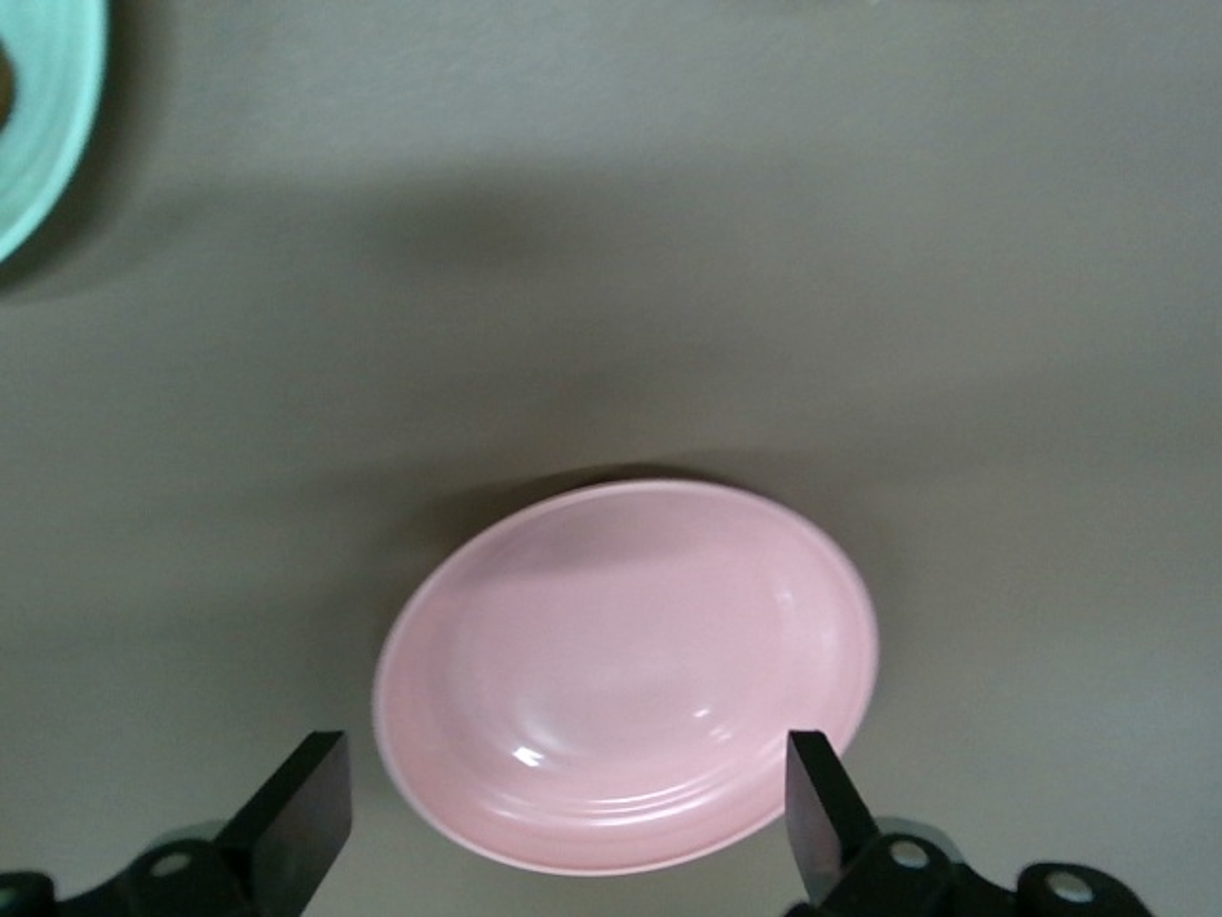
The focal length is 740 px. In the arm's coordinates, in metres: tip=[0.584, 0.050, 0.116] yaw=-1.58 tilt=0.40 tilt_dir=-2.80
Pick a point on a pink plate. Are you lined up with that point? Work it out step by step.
Pink plate: pixel (596, 679)
Spot straight below the gripper: (539, 488)
Error right in the picture ≈ 0.018 m
Error up in the picture ≈ -0.091 m
Picture right, in the arm's axes = (cos(yaw), sin(yaw)) = (cos(-1.58), sin(-1.58)) = (-0.009, -1.000)
Picture up, in the arm's axes = (-sin(yaw), cos(yaw)) = (1.000, -0.009)
Move = error right × picture right + error up × picture up = 0.018 × (-0.009, -1.000) + (-0.091) × (1.000, -0.009) = (-0.091, -0.017) m
Target = tip + move = (0.584, 0.050) + (-0.091, -0.017) = (0.493, 0.033) m
Distance to move = √((-0.091)² + (-0.017)²) = 0.093 m
Lined up (within 0.02 m)? 0.093 ≥ 0.02, so no
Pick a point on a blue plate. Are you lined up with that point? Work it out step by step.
Blue plate: pixel (52, 39)
Spot straight below the gripper: (539, 488)
Error right in the picture ≈ -0.114 m
Error up in the picture ≈ 0.144 m
Picture right, in the arm's axes = (cos(yaw), sin(yaw)) = (cos(-1.58), sin(-1.58)) = (-0.009, -1.000)
Picture up, in the arm's axes = (-sin(yaw), cos(yaw)) = (1.000, -0.009)
Move = error right × picture right + error up × picture up = -0.114 × (-0.009, -1.000) + 0.144 × (1.000, -0.009) = (0.145, 0.113) m
Target = tip + move = (0.584, 0.050) + (0.145, 0.113) = (0.729, 0.163) m
Distance to move = √(0.145² + 0.113²) = 0.184 m
Lined up (within 0.02 m)? 0.184 ≥ 0.02, so no
